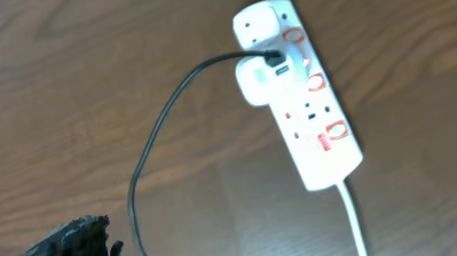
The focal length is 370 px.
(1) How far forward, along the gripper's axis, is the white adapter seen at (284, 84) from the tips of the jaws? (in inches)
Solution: 10.4 in
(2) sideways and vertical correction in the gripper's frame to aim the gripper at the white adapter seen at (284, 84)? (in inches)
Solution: 0.2 in right, 2.6 in down
